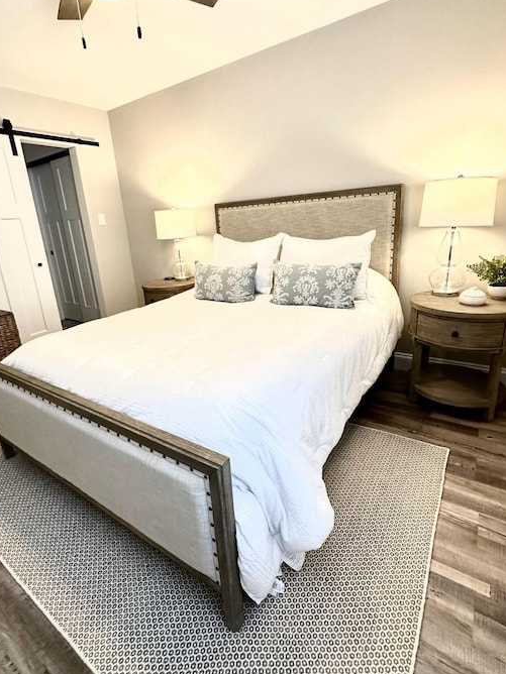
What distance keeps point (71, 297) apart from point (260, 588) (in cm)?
465

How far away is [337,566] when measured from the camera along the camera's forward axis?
1402mm

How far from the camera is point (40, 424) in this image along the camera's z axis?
157cm

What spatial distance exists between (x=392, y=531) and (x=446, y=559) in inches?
8.0

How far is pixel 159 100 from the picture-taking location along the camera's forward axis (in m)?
3.38

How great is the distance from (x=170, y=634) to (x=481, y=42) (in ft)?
10.8

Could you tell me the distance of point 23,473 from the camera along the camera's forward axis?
77.1 inches

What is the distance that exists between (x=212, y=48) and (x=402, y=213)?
6.38 ft

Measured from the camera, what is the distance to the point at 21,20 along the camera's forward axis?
2.06m

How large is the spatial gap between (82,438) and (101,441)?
0.47ft

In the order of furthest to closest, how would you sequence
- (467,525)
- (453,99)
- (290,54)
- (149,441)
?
(290,54) > (453,99) > (467,525) > (149,441)

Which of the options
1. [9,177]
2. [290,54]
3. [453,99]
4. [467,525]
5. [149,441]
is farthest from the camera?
[9,177]

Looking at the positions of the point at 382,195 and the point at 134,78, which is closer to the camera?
the point at 382,195

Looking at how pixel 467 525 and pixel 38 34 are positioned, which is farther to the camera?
pixel 38 34

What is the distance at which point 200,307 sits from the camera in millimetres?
2452

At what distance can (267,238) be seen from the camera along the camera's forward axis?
298 centimetres

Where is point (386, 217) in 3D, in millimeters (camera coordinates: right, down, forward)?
(971, -886, 2554)

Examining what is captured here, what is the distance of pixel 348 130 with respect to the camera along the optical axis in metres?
2.56

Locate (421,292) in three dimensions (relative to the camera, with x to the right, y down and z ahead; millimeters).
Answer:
(1209, -334, 2550)

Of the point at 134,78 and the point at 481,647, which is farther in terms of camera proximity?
the point at 134,78

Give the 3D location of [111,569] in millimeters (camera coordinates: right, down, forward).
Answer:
(-562, 914, 1428)

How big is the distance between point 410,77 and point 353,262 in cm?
128

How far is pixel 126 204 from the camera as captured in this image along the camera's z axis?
4106 mm
